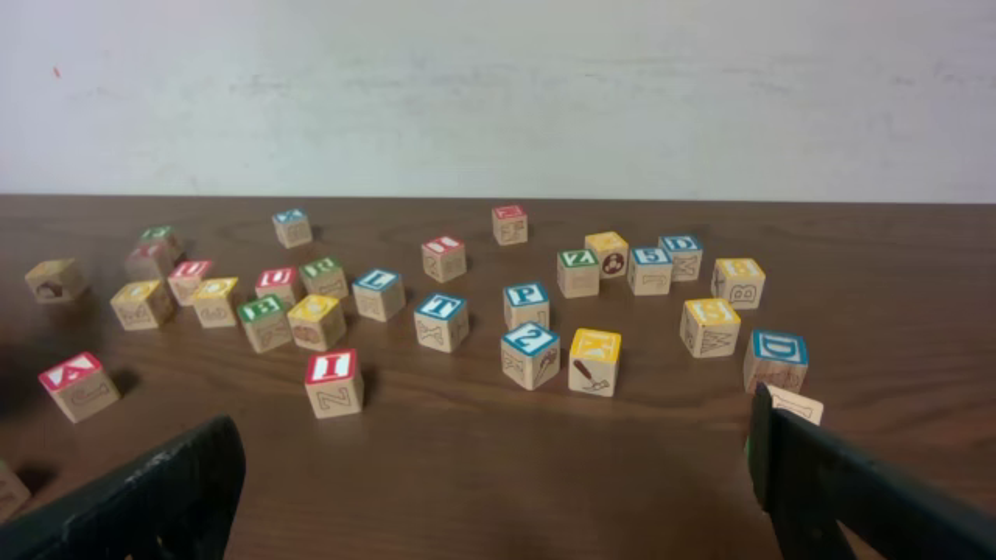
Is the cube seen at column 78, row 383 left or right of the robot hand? Left
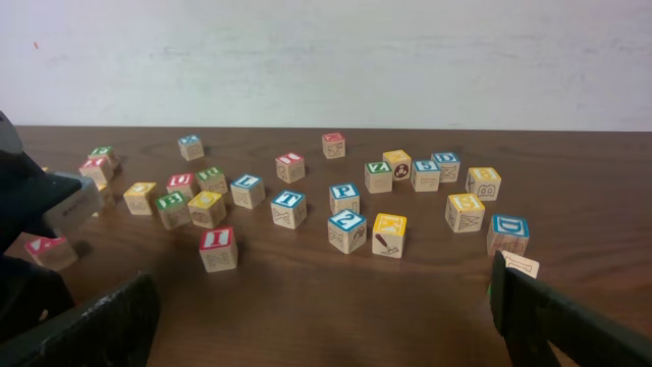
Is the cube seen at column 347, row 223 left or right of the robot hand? Right
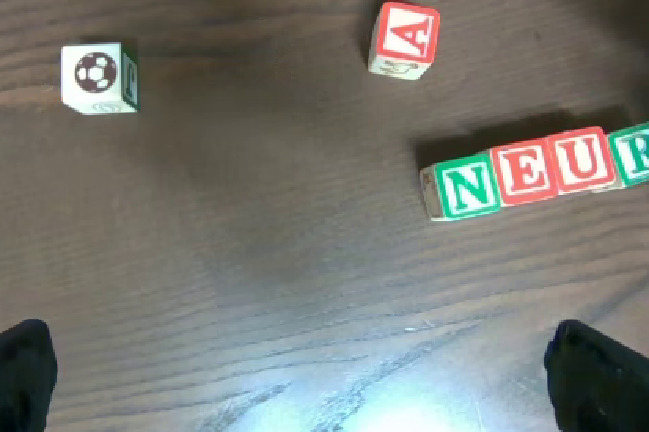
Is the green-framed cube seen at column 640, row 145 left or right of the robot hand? Right
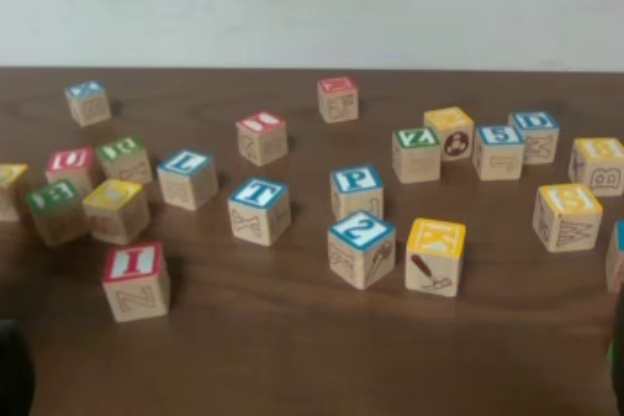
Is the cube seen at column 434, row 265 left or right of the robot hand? Right
